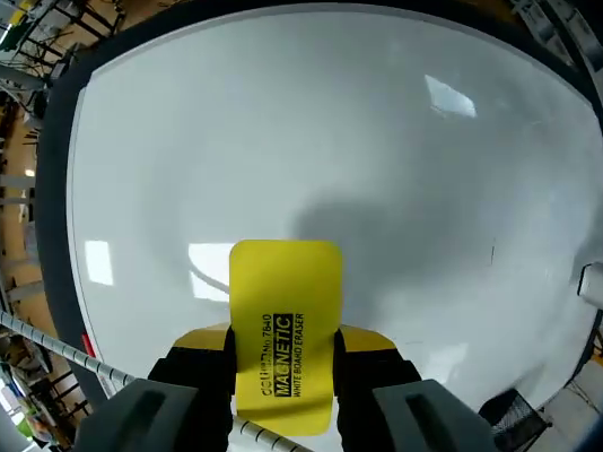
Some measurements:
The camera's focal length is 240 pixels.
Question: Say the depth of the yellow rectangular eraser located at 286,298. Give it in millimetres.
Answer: 91 mm

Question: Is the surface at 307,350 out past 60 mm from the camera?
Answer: Yep

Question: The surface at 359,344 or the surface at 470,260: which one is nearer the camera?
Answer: The surface at 359,344

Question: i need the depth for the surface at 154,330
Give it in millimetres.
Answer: 183 mm

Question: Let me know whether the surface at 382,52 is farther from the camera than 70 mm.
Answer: Yep

